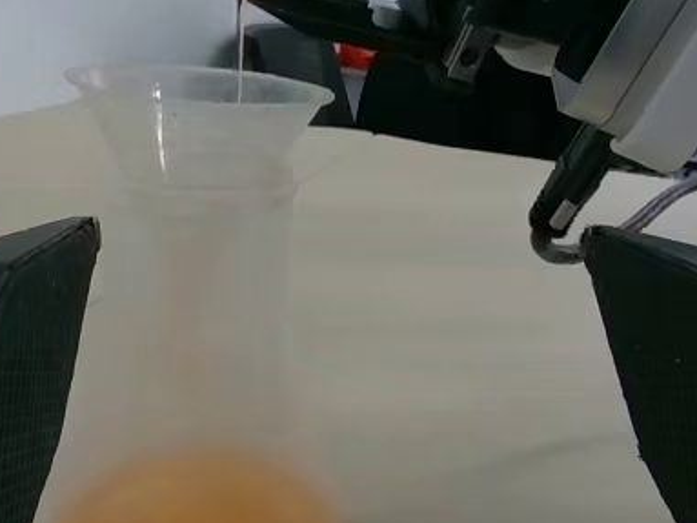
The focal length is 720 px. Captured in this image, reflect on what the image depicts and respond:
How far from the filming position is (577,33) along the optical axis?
6.28 inches

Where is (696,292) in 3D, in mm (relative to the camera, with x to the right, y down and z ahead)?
(37, 3, 80)

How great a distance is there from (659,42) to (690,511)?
0.11m

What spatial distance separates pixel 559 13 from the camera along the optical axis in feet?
0.51

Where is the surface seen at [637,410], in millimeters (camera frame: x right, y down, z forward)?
(35, 18, 91)

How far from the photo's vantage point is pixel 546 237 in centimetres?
20.0

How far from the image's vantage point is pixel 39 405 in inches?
3.05

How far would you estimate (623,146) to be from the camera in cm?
16.3

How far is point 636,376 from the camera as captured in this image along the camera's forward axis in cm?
9.2

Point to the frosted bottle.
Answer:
[193,363]

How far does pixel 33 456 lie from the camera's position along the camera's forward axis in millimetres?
77

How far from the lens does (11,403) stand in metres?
0.07
